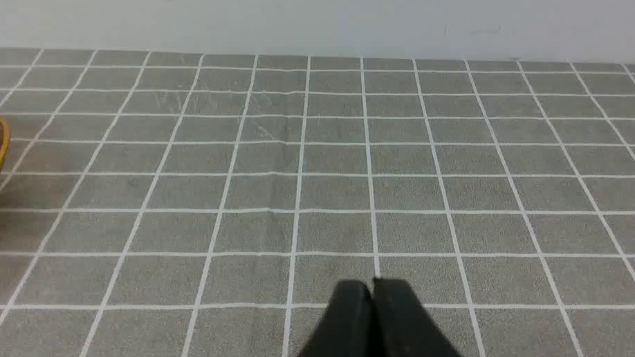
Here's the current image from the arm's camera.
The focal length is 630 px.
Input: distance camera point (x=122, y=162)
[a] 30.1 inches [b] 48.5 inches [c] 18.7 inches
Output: c
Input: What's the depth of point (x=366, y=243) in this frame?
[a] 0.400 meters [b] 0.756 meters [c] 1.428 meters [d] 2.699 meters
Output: a
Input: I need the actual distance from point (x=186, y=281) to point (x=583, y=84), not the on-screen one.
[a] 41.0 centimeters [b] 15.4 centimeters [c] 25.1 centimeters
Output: a
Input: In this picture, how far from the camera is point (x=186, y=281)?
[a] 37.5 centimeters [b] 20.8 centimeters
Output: a
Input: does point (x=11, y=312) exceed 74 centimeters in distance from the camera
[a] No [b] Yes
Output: a
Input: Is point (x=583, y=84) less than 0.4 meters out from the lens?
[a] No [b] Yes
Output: a
